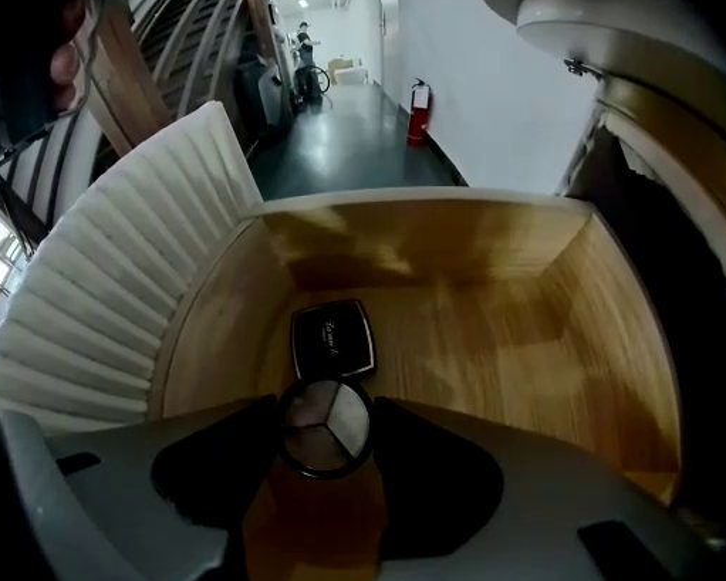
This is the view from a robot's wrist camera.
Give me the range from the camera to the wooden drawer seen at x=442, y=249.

166 mm.

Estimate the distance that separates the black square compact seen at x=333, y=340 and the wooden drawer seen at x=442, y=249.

113 mm.

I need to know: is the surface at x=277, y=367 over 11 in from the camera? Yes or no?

No.

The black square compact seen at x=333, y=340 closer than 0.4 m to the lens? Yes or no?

Yes.

